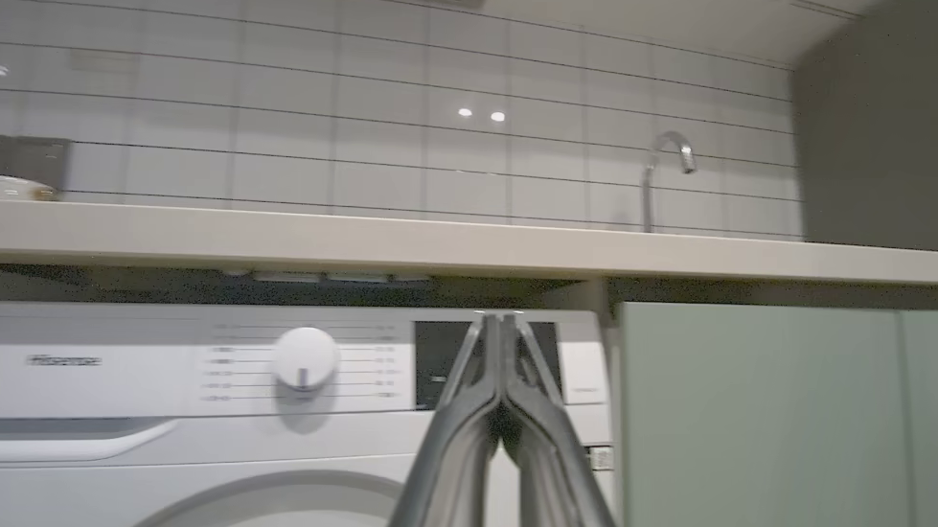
Question: Hey, how wide's the control dial? Report lengths in centimetres. Leave out the unit.
Answer: 5.5

Question: Who is nearer to the camera, the tap or the control dial?
Answer: control dial

Question: What's the camera depth reading for the white washing machine? Report lengths in centimetres. Leave out the unit.
Answer: 36.7

